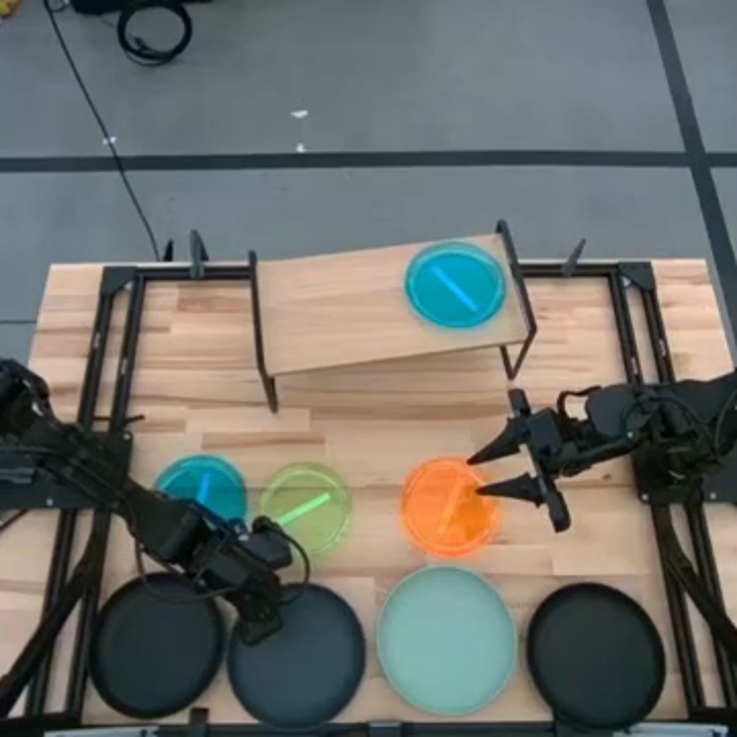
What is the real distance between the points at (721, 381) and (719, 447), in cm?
16.7
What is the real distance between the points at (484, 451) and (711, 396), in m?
0.273
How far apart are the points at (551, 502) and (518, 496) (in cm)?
6.5
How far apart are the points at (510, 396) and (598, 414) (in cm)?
14.1
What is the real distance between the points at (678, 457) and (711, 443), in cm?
5.4
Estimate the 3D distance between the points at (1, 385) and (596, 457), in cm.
67.0
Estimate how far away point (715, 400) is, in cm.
75.7
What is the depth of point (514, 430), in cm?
82.3
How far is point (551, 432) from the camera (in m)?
0.741
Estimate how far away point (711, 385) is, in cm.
76.4
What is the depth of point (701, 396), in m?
0.763
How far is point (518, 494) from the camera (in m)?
0.814
